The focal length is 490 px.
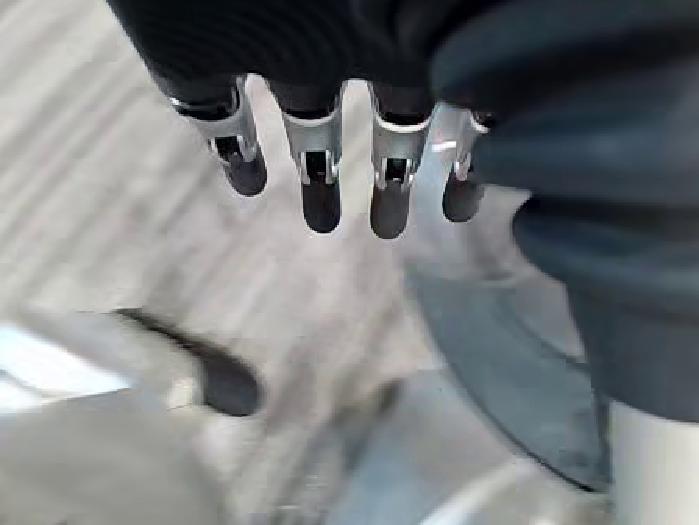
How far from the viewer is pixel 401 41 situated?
0.07 meters

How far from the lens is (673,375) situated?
0.05 meters

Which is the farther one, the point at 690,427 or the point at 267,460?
the point at 267,460

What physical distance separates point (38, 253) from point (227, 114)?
0.48 metres

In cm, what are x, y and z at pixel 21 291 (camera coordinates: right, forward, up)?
(-32.7, 50.7, -3.1)

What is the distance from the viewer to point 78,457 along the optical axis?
9.28 inches

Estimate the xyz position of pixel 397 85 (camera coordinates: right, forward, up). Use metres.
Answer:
(0.008, 0.082, 0.028)

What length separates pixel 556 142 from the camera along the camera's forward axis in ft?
0.17

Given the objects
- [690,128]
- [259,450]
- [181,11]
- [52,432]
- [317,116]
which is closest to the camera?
[690,128]

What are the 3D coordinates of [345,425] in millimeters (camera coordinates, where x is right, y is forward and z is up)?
(-5, 572, -198)

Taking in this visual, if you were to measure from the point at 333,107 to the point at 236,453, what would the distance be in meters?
0.48

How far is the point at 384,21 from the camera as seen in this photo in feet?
0.21

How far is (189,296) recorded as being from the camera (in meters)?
0.55

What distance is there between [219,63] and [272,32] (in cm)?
1.5

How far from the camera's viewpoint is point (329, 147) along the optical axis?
16.3 cm

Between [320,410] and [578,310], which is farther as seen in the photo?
[320,410]

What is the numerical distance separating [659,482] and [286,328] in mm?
527

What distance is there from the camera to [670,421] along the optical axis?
0.06m

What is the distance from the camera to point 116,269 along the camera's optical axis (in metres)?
0.53

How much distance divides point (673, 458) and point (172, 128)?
0.60 metres

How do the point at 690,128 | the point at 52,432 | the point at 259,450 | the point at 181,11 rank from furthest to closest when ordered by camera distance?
the point at 259,450 > the point at 52,432 > the point at 181,11 > the point at 690,128

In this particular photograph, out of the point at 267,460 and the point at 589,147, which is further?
the point at 267,460
